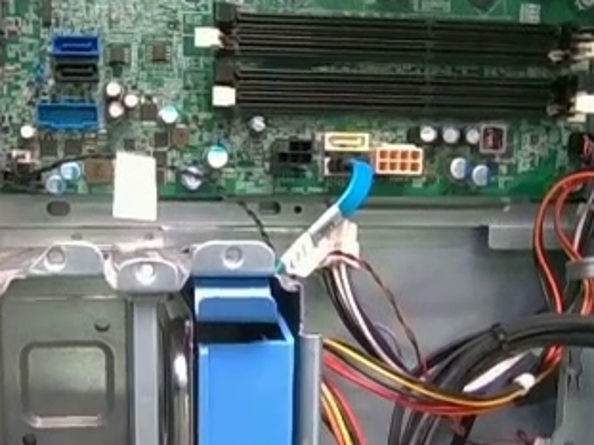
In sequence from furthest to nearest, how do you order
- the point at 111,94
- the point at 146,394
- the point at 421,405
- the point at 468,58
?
1. the point at 468,58
2. the point at 111,94
3. the point at 421,405
4. the point at 146,394

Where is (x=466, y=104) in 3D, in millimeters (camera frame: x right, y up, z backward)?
(67, 46, -316)

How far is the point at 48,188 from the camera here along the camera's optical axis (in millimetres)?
280

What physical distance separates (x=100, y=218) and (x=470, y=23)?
6.49 inches

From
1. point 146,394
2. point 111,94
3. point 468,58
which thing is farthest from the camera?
point 468,58

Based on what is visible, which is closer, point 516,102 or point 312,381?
point 312,381

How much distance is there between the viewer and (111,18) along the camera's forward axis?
0.29 metres

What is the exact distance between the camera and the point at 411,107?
1.017 feet

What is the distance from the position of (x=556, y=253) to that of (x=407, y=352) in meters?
0.07

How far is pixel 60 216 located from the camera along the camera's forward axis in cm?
29.0

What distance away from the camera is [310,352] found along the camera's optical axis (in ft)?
0.56

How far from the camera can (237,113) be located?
298mm

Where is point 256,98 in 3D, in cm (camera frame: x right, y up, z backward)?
(-1.6, 4.7, -29.6)

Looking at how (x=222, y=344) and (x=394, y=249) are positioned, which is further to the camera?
(x=394, y=249)

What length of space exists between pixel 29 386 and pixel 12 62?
12.8 centimetres

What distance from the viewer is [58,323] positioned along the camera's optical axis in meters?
0.30

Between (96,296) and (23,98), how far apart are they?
82mm

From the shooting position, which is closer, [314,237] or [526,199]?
[314,237]

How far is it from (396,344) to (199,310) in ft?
0.51

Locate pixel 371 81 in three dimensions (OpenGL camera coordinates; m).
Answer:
(0.028, 0.054, -0.307)

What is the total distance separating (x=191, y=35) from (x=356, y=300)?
0.12 metres

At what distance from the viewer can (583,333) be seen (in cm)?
26.8

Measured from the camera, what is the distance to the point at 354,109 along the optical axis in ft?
1.00
